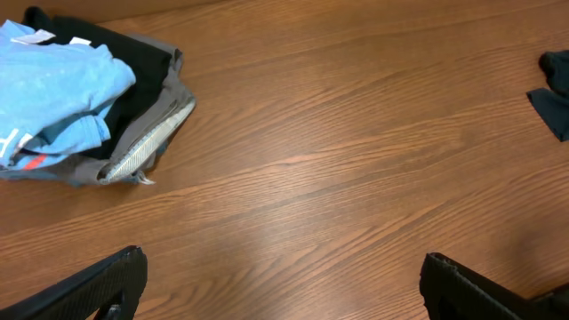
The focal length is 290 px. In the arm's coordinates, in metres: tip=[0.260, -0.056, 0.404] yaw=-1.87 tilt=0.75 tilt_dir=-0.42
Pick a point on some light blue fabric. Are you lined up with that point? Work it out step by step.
Light blue fabric: pixel (64, 81)
Going straight down, the gripper lands at: (255, 249)
Offset right in the image ≈ -0.254 m
Offset up in the image ≈ 0.202 m
Image right, in the arm's axes = (cos(yaw), sin(yaw)) = (cos(-1.87), sin(-1.87)) = (-0.295, -0.956)
Image up, in the arm's axes = (-sin(yaw), cos(yaw)) = (0.956, -0.295)
Move = offset right × image right + offset up × image up = -0.254 × (-0.295, -0.956) + 0.202 × (0.956, -0.295) = (0.268, 0.183) m
Goal = tip + move = (0.260, -0.056) + (0.268, 0.183) = (0.528, 0.127) m
Length of the move = √(0.268² + 0.183²) = 0.325 m
Lined up (within 0.02 m)? 0.325 ≥ 0.02, so no
